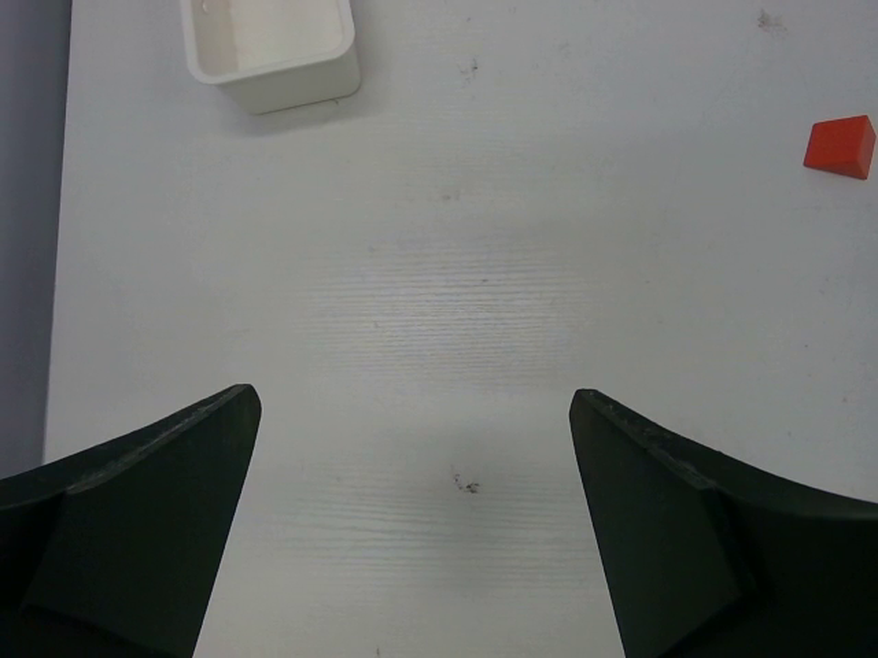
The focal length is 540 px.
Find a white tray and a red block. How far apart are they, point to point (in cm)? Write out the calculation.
White tray: at (229, 48), depth ~ 35.7 cm
Red block: at (843, 143), depth ~ 32.3 cm
Gap in the image plane ~ 39.4 cm
Depth gap = 35.7 - 32.3 = 3.4 cm
Total distance = sqrt(gap in the image plane**2 + depth gap**2) = sqrt(39.4**2 + 3.4**2) = 39.5 cm
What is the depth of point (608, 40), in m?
0.35
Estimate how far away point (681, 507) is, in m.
0.09
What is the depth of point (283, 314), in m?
0.35
